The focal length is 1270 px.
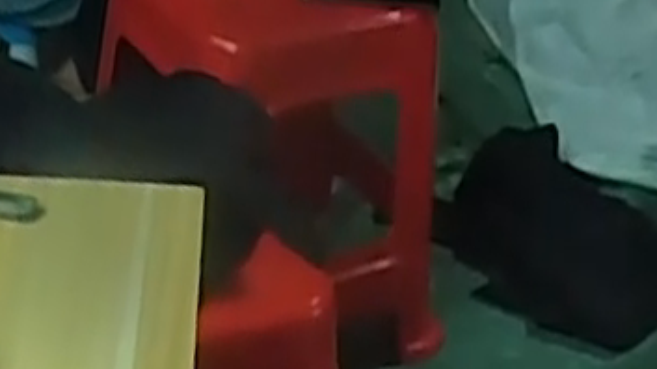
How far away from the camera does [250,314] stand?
40.15 inches

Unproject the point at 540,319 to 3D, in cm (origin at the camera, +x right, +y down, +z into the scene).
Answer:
(28.4, 18.3, 178.0)

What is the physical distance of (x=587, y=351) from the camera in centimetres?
173.9

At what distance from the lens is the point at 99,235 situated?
0.73 meters

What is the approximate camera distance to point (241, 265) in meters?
1.02

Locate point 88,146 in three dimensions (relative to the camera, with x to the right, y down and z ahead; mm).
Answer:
(-222, -36, 1165)

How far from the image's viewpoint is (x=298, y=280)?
3.468 ft

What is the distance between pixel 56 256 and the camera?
0.71 meters

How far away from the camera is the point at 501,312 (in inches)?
70.15

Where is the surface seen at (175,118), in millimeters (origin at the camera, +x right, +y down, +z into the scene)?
(-151, -66, 1257)

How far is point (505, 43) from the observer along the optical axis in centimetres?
239.9

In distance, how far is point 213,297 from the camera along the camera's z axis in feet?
3.28
